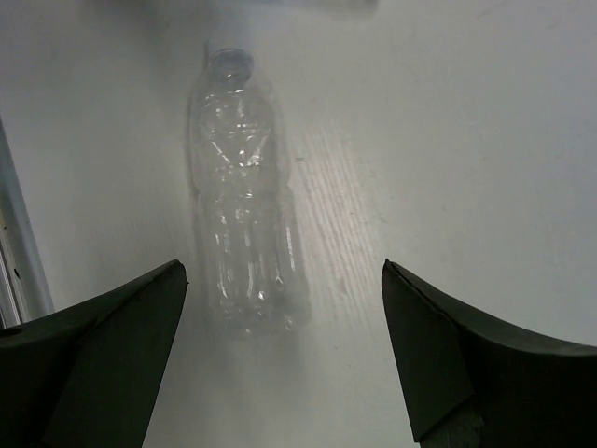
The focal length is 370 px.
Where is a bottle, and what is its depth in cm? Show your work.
Location: (247, 235)
Edges: (221, 50), (262, 332)
Apparent size = √((262 − 221)² + (332 − 50)²) = 285 px
Real size ≈ 22.2 cm
Distance = focal length × real size ÷ apparent size = 370 × 22.2 ÷ 285 = 28.8 cm
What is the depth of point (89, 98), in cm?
27.4
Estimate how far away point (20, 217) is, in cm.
26.7
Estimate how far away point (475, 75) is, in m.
0.304
